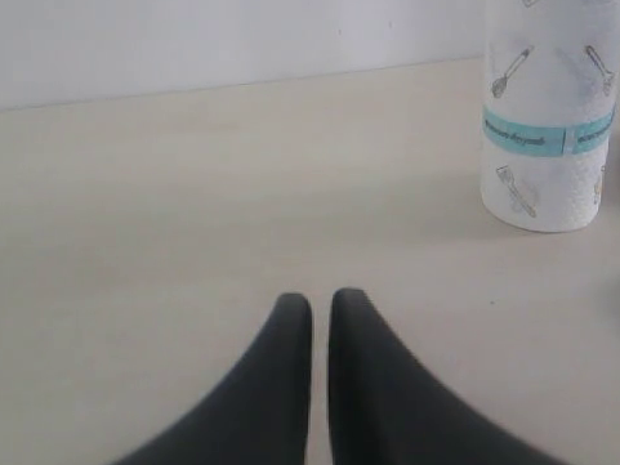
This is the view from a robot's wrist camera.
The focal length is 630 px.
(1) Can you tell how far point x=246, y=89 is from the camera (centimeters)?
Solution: The depth is 65.0 centimeters.
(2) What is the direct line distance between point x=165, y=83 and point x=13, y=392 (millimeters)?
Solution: Approximately 384 millimeters.
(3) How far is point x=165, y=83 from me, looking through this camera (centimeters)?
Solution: Its depth is about 64.8 centimeters.
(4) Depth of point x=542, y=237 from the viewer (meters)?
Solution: Approximately 0.413 meters.
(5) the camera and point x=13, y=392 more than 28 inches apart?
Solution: No
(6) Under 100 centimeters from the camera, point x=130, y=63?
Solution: Yes
